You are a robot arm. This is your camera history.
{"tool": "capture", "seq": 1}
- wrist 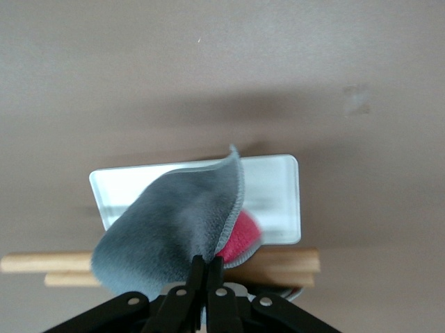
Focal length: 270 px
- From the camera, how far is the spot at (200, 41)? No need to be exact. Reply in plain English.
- Somewhere near 262mm.
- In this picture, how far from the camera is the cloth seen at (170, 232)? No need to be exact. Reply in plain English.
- Maybe 175mm.
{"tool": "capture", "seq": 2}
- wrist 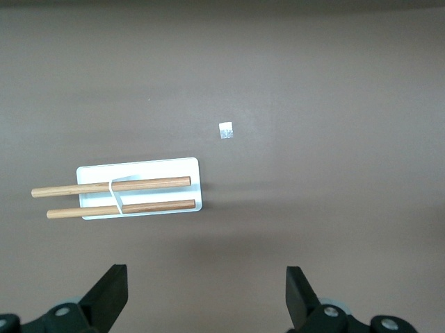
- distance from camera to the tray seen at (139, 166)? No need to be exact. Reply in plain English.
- It's 531mm away.
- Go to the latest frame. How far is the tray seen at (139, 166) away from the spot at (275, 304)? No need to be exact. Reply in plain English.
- That's roughly 391mm.
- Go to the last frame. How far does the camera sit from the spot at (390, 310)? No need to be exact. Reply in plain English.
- Close to 541mm.
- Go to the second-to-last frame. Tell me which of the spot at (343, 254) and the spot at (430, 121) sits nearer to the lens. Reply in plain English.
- Pretty sure it's the spot at (430, 121).
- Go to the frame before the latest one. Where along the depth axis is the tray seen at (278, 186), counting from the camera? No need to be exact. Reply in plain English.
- The depth is 297mm.
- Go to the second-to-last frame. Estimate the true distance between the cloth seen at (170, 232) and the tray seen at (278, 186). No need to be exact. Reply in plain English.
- roughly 156mm
